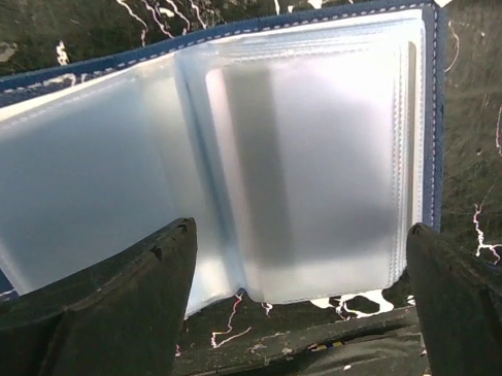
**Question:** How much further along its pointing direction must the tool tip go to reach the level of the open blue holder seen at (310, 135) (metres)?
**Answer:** About 0.016 m along the axis.

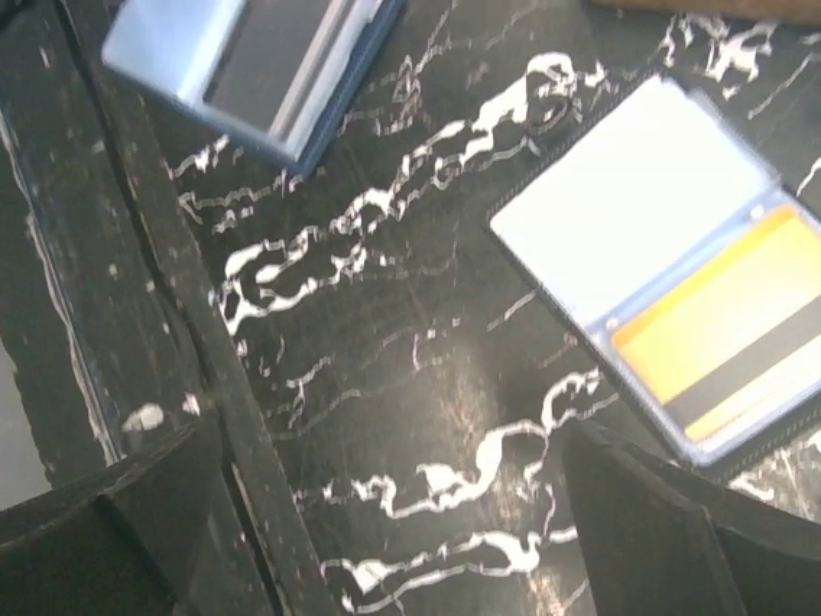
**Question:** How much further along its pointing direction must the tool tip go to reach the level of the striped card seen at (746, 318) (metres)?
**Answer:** About 0.087 m along the axis.

